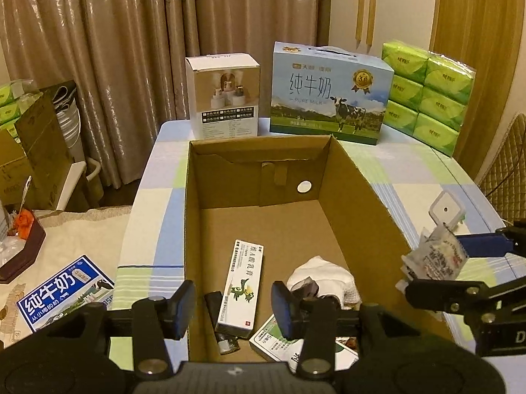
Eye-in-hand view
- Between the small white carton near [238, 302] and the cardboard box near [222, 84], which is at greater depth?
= cardboard box
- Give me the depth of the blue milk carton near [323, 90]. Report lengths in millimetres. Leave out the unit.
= 543
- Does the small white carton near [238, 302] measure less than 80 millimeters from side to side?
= yes
